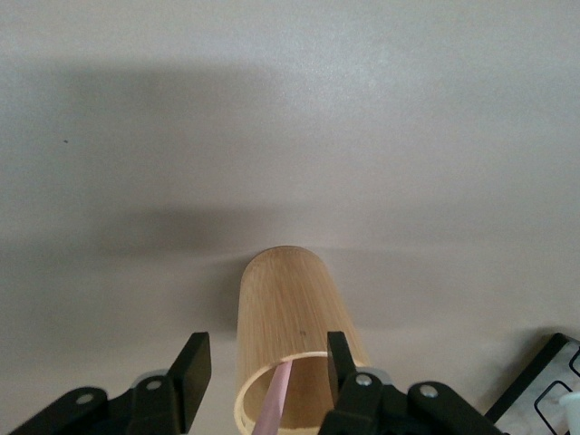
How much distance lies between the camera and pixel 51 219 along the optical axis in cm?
26.6

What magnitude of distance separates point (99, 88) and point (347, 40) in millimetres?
174

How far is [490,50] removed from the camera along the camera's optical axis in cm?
25.6

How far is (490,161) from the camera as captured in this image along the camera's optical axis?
0.288m

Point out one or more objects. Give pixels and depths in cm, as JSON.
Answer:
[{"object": "tan wooden cylindrical holder", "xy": [291, 335], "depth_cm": 19.4}, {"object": "thin pale pink chopstick", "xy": [277, 399], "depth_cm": 16.6}]

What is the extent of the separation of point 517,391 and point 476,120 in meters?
0.301

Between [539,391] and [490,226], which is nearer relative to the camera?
[490,226]

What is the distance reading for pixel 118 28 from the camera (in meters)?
0.226

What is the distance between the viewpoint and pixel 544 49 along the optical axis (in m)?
0.260

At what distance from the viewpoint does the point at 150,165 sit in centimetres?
26.0

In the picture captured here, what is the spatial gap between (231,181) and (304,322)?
123mm

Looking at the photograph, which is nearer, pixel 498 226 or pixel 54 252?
pixel 54 252

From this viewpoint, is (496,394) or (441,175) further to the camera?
(496,394)

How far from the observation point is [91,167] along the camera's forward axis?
255 mm

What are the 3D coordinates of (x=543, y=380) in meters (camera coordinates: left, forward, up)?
(-0.268, 0.371, -0.172)

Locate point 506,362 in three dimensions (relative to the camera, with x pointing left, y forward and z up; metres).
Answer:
(-0.230, 0.374, -0.155)

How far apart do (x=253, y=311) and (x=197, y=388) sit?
9.4cm

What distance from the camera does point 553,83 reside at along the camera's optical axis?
270 mm
